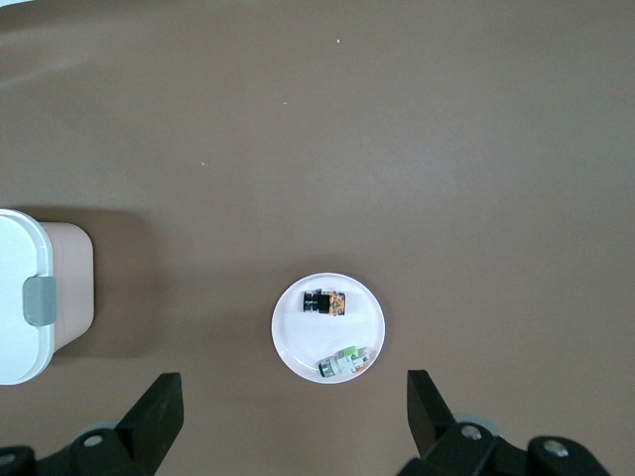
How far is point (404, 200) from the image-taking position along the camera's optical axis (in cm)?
62.0

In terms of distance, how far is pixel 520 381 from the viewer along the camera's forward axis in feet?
2.062

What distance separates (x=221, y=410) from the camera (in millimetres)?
659

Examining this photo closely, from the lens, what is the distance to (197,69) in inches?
24.47

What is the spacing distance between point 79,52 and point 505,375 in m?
0.885

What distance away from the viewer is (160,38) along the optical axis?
2.039 ft

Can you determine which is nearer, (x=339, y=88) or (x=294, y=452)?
(x=339, y=88)

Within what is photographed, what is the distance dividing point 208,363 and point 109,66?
523mm

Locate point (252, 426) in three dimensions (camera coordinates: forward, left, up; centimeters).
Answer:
(65.8, 11.6, -32.3)

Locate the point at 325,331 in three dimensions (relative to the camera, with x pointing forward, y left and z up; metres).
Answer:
(0.638, -0.010, -0.153)

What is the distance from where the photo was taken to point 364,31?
60.4 centimetres

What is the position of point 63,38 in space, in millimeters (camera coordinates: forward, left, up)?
(630, 425, 334)

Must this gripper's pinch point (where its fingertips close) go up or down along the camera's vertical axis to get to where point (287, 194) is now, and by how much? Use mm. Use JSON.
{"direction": "up", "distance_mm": 133}

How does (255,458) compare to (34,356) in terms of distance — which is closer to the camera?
(34,356)

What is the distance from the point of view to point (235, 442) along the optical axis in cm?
66.1

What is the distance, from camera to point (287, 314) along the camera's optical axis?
638mm

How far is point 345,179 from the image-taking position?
622 millimetres

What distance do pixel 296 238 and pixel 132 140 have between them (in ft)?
1.044

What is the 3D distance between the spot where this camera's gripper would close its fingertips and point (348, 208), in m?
0.478

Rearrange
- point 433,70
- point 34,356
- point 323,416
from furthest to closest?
point 323,416, point 433,70, point 34,356

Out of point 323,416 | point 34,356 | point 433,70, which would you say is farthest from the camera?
point 323,416

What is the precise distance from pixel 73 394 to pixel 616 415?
0.921 m

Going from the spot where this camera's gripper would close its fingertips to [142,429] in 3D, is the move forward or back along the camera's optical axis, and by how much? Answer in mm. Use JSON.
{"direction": "back", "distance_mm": 47}

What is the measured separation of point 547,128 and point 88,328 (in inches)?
32.66

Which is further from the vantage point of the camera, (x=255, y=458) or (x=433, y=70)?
(x=255, y=458)

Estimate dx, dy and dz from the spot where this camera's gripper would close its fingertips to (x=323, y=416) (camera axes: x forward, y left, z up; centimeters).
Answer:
(48.6, -1.8, -24.0)

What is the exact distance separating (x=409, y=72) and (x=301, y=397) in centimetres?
56.1
